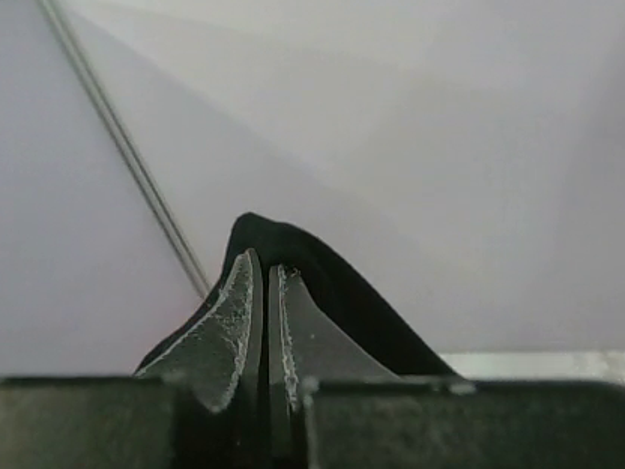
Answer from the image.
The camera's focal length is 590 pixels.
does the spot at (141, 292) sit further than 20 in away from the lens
Yes
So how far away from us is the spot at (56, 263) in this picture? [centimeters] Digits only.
106.7
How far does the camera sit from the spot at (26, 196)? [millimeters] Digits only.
1031
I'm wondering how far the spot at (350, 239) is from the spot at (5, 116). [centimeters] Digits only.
66.5
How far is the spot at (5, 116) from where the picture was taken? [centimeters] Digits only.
101.3
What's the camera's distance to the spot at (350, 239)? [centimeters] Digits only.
107.4
